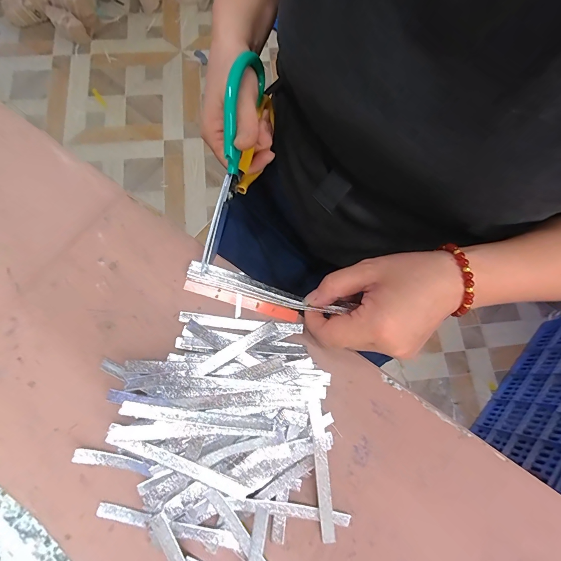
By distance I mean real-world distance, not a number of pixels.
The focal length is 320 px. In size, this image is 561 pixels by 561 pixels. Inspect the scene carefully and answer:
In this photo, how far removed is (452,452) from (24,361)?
0.35 m

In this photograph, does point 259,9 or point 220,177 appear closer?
point 259,9

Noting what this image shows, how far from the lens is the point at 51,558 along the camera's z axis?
21.7 cm

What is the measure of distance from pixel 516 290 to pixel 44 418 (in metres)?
0.38

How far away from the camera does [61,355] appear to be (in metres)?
0.25

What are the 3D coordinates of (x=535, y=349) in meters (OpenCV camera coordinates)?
(0.785, 0.212, 0.974)

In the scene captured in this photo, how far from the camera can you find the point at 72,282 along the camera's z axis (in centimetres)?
26.8

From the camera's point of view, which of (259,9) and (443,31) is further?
(259,9)

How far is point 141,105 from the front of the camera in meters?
1.22

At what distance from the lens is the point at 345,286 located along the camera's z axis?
245 millimetres

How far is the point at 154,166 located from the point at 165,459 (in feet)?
3.71

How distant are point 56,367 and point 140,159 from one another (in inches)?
42.08

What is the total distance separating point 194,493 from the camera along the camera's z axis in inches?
8.17

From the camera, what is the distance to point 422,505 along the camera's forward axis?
238mm

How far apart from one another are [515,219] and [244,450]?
25.5 centimetres

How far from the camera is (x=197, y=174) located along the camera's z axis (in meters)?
1.13

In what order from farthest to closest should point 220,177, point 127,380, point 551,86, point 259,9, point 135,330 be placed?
point 220,177 → point 259,9 → point 135,330 → point 127,380 → point 551,86

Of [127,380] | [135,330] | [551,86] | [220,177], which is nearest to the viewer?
[551,86]

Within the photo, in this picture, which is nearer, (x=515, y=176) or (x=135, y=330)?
(x=515, y=176)

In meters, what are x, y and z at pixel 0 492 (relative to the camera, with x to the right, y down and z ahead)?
(-0.201, 0.152, 0.226)

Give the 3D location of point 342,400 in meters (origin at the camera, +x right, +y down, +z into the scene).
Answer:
(0.050, 0.096, 0.254)

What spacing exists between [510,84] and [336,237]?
7.99 inches

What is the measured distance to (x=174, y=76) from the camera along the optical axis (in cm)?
126.4
